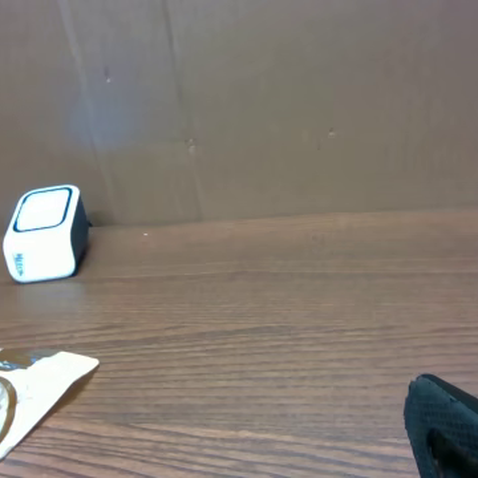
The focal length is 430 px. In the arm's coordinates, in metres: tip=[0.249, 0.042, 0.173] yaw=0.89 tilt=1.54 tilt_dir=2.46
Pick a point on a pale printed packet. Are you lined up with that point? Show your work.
Pale printed packet: pixel (27, 377)
Going straight down, the gripper lands: below the image
Error right in the image: about -0.191 m
Error up in the image: about 0.223 m
Image right, in the arm's axes = (cos(yaw), sin(yaw)) = (cos(0.89), sin(0.89)) = (0.629, 0.777)
Image up, in the arm's axes = (-sin(yaw), cos(yaw)) = (-0.777, 0.629)
Move = error right * image right + error up * image up = -0.191 * (0.629, 0.777) + 0.223 * (-0.777, 0.629) = (-0.293, -0.008) m
New position = tip + move = (0.249, 0.042) + (-0.293, -0.008) = (-0.044, 0.034) m
Length of the move = sqrt((-0.293)^2 + (-0.008)^2) = 0.293 m
Lined up (within 0.02 m)? 0.293 >= 0.02, so no
